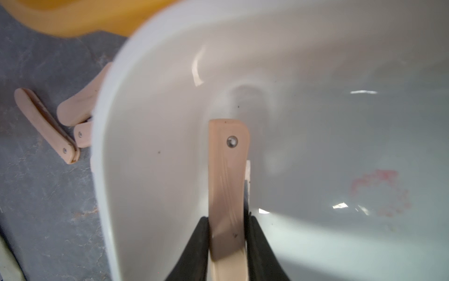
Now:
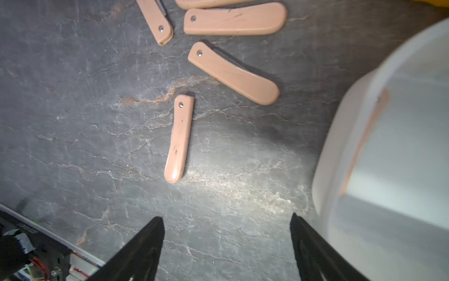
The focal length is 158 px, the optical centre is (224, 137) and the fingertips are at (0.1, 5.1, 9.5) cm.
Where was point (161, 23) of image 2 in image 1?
[63, 146]
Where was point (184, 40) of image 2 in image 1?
[88, 151]
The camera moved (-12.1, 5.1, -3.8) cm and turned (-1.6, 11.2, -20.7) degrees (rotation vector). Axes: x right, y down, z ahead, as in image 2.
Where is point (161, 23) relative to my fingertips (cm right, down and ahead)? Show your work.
In image 1: (63, 146)
Lens distortion: small
Without the rotation = (63, 146) rotated by (1.6, -11.2, 20.7) degrees = (-6, 63)
Parallax in x = -6 - 161 = -167 px
Pixels from centre = -6 - 224 = -230 px
Depth = (focal length * move right - pixels from centre * move ahead) / parallax = (158 * (-12.1) - (-230) * (-3.8)) / (-167) = (-1911.8 - 874) / (-167) = -2785.8 / (-167) = 16.7 cm
Right of the camera ~ -6.7 cm
Down from the camera ~ -11.3 cm
From the fingertips = (right, down, depth) - fingertips = (-6.7, -11.3, 16.7) - (0.1, 5.1, 9.5) = (-6.8, -16.4, 7.2) cm
Would closing now pinch that exact spot? no
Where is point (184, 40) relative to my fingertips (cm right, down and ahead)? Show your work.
In image 1: (88, 151)
Lens distortion: small
Without the rotation = (88, 151) rotated by (1.6, -11.2, 20.7) degrees = (28, 83)
Parallax in x = 28 - 184 = -156 px
Pixels from centre = 28 - 224 = -196 px
Depth = (focal length * move right - pixels from centre * move ahead) / parallax = (158 * (-12.1) - (-196) * (-3.8)) / (-156) = (-1911.8 - 744.8) / (-156) = -2656.6 / (-156) = 17.0 cm
Right of the camera ~ -4.4 cm
Down from the camera ~ -9.7 cm
From the fingertips = (right, down, depth) - fingertips = (-4.4, -9.7, 17.0) - (0.1, 5.1, 9.5) = (-4.5, -14.8, 7.5) cm
Would closing now pinch that exact spot? no
